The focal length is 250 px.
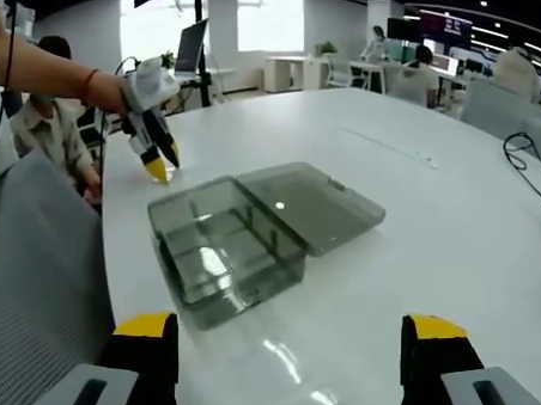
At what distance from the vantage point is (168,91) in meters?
0.333

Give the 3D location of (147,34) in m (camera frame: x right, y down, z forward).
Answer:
(-2.300, -3.050, 3.476)

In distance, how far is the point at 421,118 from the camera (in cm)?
75.0

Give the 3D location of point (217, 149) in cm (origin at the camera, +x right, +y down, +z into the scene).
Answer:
(-11.3, -11.1, 52.0)

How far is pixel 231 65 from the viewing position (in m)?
4.493

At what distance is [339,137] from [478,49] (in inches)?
251.28

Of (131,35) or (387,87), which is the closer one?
(387,87)

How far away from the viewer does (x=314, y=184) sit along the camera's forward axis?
34.2 cm

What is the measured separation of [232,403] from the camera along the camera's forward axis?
14.2 centimetres

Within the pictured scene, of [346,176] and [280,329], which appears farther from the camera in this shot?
[346,176]

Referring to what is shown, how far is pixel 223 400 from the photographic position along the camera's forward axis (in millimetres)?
143

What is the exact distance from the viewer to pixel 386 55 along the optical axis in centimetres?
319.2

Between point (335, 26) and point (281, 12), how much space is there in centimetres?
145.3

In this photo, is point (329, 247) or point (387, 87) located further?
point (387, 87)

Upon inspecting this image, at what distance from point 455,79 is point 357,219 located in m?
2.715

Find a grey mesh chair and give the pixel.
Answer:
(14, 307)

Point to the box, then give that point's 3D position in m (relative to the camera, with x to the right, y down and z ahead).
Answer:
[223, 251], at (-0.053, 0.054, 0.275)

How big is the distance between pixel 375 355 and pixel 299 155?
377mm

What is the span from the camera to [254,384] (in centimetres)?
15.6
